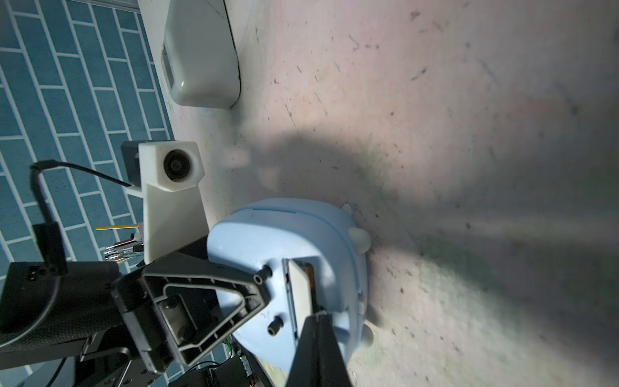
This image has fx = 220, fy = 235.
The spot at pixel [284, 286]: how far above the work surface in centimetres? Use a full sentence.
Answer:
The spot at pixel [284, 286] is 4.6 centimetres above the work surface.
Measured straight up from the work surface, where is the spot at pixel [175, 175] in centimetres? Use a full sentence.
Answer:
Relative to the work surface, the height of the spot at pixel [175, 175] is 6.9 centimetres.
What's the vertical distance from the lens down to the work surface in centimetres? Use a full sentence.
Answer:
The camera is 9.1 centimetres above the work surface.
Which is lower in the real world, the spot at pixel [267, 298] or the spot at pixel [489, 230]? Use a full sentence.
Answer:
Of the spot at pixel [267, 298] and the spot at pixel [489, 230], the spot at pixel [489, 230] is lower.
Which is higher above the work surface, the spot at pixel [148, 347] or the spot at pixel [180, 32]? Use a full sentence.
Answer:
The one that's higher is the spot at pixel [148, 347].
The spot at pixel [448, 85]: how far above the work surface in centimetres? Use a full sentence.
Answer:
Relative to the work surface, the height of the spot at pixel [448, 85] is 0.0 centimetres.
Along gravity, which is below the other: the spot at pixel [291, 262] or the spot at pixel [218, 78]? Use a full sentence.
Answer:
Of the spot at pixel [291, 262] and the spot at pixel [218, 78], the spot at pixel [218, 78] is lower.
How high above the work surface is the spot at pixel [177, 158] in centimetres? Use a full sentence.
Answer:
Relative to the work surface, the height of the spot at pixel [177, 158] is 6.4 centimetres.
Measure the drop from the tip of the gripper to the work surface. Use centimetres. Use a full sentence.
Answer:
The fingertips are 4.7 centimetres off the work surface.
